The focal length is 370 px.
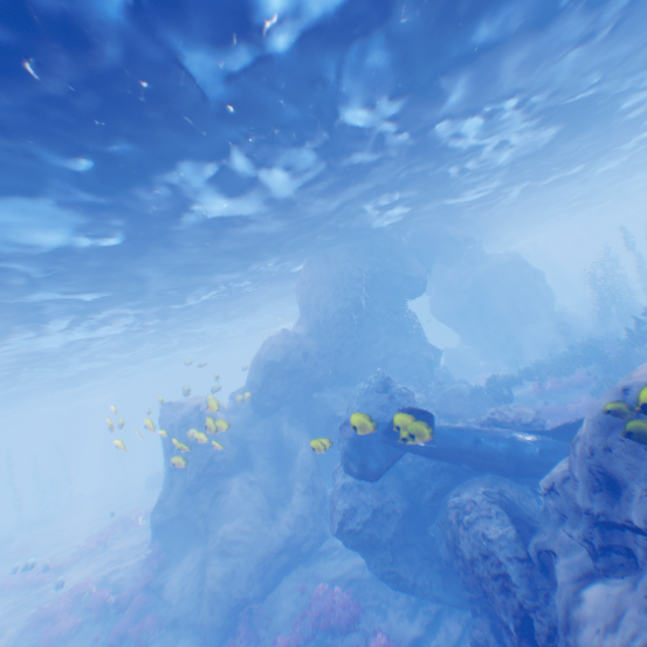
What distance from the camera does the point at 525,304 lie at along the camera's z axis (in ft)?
111

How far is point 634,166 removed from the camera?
28881 mm

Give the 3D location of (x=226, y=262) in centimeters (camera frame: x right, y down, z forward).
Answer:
(-508, -324, 1966)

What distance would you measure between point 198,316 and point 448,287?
896 inches

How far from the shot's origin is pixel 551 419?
15885 mm

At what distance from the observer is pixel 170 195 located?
11773 mm

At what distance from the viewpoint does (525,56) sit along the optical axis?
10455 mm

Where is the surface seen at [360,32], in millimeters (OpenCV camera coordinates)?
(819, -6356, 7806)

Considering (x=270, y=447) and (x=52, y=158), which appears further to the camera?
(x=270, y=447)

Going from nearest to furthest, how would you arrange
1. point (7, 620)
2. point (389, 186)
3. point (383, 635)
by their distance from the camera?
1. point (383, 635)
2. point (389, 186)
3. point (7, 620)

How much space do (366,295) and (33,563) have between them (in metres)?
20.7

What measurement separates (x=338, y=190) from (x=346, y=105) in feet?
17.2

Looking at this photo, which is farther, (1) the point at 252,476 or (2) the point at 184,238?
(1) the point at 252,476

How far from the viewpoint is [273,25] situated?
23.0 feet

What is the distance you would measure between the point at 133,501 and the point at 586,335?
41429mm

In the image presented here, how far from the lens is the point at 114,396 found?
73.3m

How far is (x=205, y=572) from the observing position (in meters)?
15.4

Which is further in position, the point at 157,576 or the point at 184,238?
the point at 157,576

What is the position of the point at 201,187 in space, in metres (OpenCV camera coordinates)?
(-3.88, -4.37, 11.88)

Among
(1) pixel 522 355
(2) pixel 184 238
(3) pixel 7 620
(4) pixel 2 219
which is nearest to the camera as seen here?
(4) pixel 2 219

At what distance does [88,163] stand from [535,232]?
1975 inches

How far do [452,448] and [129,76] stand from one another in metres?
12.3

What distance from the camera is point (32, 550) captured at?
96.7 ft
